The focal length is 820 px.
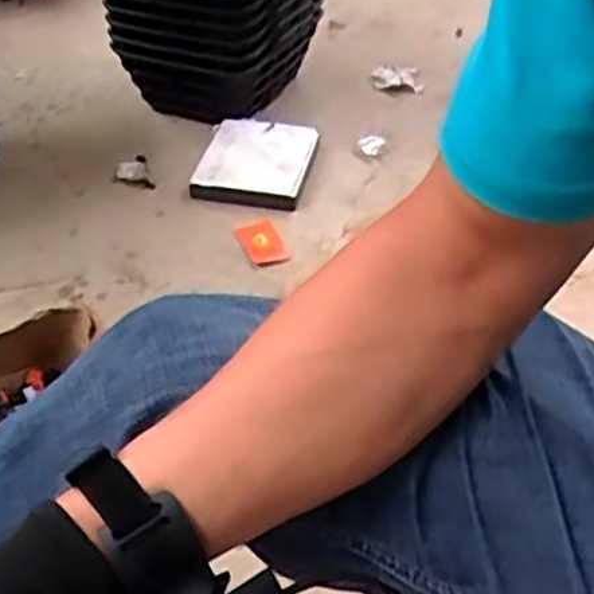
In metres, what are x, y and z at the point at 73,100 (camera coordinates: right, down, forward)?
(-0.394, -0.347, 1.428)

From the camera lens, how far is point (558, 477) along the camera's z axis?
415mm

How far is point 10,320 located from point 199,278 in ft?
0.781

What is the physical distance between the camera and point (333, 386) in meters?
0.363

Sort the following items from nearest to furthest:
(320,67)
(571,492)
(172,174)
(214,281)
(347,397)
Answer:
(347,397) < (571,492) < (214,281) < (172,174) < (320,67)

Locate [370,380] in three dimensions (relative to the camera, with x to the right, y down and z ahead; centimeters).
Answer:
(3.3, 3.7, 36.9)

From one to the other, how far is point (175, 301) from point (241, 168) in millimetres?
733

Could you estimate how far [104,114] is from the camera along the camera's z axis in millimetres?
1401

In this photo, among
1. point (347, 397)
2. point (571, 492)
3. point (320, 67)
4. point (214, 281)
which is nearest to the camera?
point (347, 397)

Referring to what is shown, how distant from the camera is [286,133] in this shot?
127.2 cm

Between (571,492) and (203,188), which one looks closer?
(571,492)

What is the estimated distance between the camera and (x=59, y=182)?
1.178 meters

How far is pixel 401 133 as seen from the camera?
1.340 m

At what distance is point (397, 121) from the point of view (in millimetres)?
1366

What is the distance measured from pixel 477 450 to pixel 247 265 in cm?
68.5

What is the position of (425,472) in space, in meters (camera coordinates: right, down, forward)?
(0.064, 0.088, 0.418)

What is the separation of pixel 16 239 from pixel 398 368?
0.807 metres

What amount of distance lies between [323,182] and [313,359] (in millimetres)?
846

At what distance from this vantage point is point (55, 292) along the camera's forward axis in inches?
40.27

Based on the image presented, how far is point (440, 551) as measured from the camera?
0.413 meters

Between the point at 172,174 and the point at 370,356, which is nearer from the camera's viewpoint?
the point at 370,356

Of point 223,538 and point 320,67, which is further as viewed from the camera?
point 320,67

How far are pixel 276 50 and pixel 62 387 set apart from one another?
0.941 m
